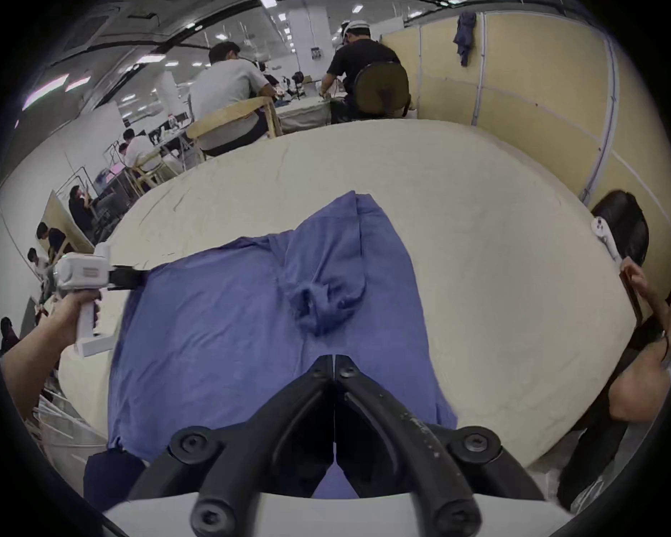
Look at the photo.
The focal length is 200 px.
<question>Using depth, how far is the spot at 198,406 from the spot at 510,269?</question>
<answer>48.3cm.</answer>
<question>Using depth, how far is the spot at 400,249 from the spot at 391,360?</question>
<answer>15.6cm.</answer>
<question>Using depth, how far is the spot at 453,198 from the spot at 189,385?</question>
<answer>55.3cm.</answer>
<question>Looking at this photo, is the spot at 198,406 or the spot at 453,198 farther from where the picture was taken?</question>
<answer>The spot at 453,198.</answer>
